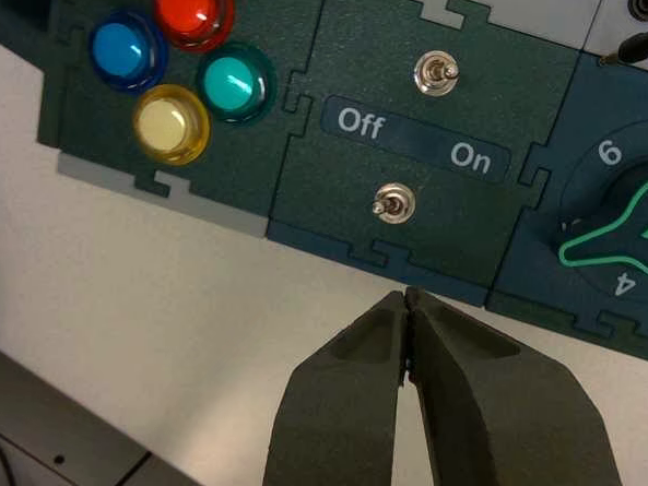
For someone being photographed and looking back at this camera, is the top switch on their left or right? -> left
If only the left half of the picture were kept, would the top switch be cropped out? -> yes
